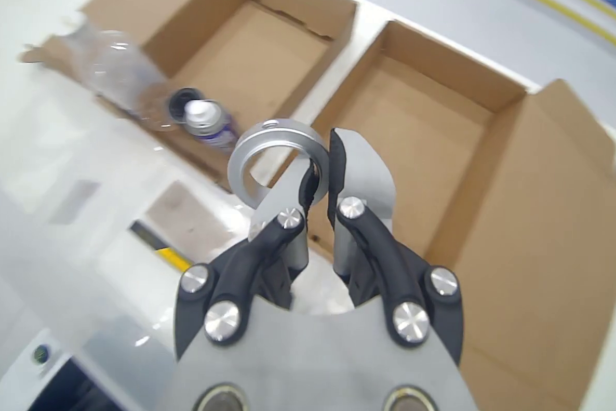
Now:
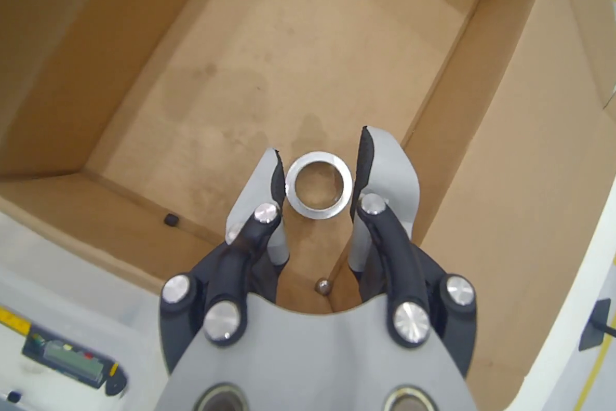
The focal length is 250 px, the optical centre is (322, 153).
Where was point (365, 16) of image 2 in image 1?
[420, 131]
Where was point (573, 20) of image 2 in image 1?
[554, 127]
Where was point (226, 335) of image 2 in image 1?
on the gripper
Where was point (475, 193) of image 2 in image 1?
[493, 228]
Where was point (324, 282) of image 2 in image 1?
hidden
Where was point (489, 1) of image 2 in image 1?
[498, 118]
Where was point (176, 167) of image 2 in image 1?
[317, 209]
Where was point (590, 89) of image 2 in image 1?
[588, 168]
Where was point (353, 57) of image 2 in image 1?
[414, 153]
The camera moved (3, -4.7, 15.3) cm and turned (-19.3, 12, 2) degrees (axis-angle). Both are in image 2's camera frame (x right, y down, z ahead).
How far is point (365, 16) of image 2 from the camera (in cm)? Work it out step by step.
In image 1: (420, 131)
Lens distortion: small
With the camera's turn undone = (420, 131) rotated by (19.3, -12, -2) degrees = (367, 41)
Disparity in y = 41 − 16 = 25 px
Pixels from centre = 41 − 153 = -112 px
Depth = (focal length × move down − pixels from centre × move ahead) ÷ disparity = (250 × (-4.7) − (-112) × 15.3) ÷ 25 = (-1175 − (-1713.6)) ÷ 25 = 538.6 ÷ 25 = 21.5 cm
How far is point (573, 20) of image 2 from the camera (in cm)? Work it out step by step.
In image 1: (554, 127)
Lens distortion: too large to triangulate
Estimated depth ≈ 18.9 cm
